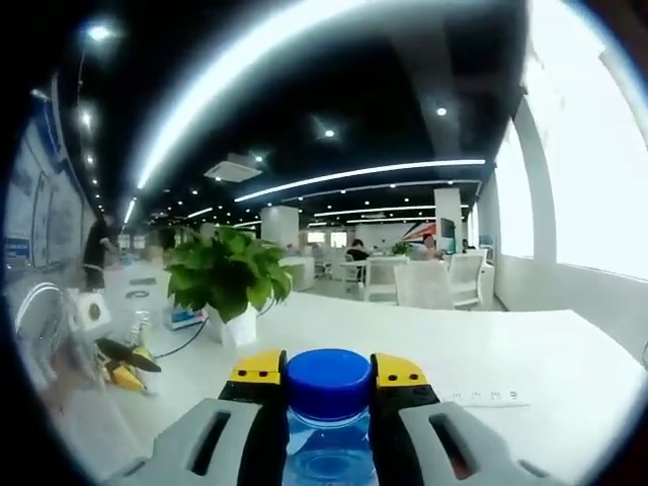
### please estimate depth for the Mizone bottle located at (326,426)
A: 0.03 m B: 0.07 m
B

### What's nearer the camera in this picture, point (309,194) or the potted green plant located at (228,277)?
A: the potted green plant located at (228,277) B: point (309,194)
A

### is point (484,237) closer than 7 m to the camera
A: No B: Yes
B

### Figure out whether point (328,268) or point (288,157) is nearer the camera.
A: point (328,268) B: point (288,157)
B

### Tell me how far into the scene point (403,137) sits, measured from the camera.
A: 2.84 m B: 1.53 m
A

